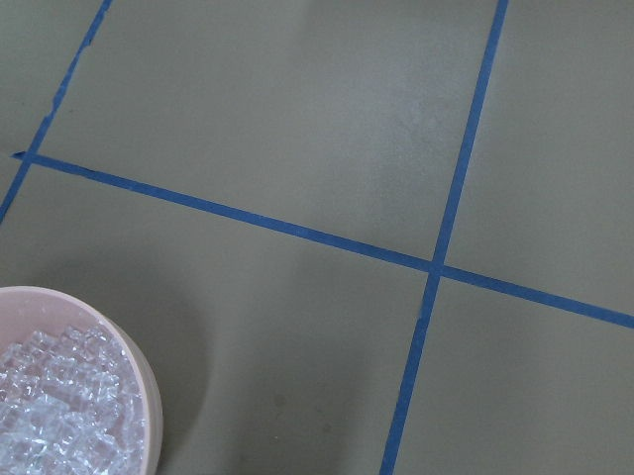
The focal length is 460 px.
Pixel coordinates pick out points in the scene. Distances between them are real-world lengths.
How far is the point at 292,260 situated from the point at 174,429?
169 millimetres

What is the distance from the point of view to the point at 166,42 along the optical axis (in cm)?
47.4

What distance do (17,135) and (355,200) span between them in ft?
1.130

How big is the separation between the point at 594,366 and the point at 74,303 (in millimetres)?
393

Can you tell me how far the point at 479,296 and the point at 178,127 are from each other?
32.0 cm

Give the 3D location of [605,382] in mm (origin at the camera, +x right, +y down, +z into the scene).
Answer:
(227, 116, 361)

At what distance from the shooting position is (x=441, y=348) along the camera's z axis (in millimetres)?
375

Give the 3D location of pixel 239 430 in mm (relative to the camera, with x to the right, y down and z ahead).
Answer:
(-64, 157, 369)

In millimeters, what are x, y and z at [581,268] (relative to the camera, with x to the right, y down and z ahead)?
(222, 28, 385)

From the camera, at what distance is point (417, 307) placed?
1.265 feet

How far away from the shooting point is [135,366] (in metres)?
0.296

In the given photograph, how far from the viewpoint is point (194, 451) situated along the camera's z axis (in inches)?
14.46

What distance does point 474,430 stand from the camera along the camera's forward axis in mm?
358

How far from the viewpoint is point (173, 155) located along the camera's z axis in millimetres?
438

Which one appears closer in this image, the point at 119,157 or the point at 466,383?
the point at 466,383

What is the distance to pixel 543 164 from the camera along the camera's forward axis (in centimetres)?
41.1

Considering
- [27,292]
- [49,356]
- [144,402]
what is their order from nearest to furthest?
[144,402], [27,292], [49,356]

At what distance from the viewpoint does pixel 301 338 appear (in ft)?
1.264

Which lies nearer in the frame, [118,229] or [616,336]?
[616,336]

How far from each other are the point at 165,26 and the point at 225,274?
0.906ft

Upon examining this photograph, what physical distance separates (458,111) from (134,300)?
343mm

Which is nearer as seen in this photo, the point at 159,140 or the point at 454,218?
the point at 454,218

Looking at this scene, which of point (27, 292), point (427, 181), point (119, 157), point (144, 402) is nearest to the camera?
point (144, 402)
